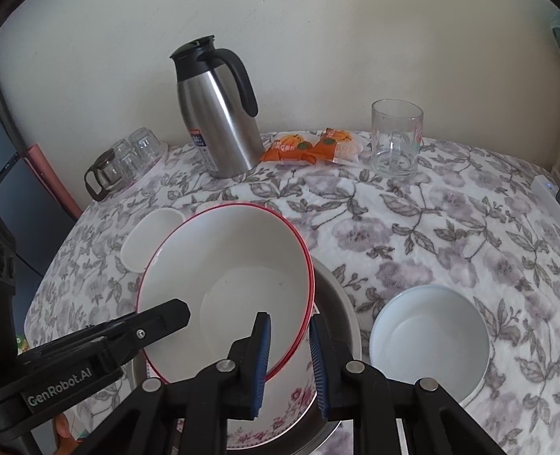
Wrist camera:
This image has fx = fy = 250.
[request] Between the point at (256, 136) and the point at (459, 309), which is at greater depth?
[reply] The point at (256, 136).
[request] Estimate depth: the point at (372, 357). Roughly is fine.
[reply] 16 cm.
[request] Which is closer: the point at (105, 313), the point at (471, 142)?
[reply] The point at (105, 313).
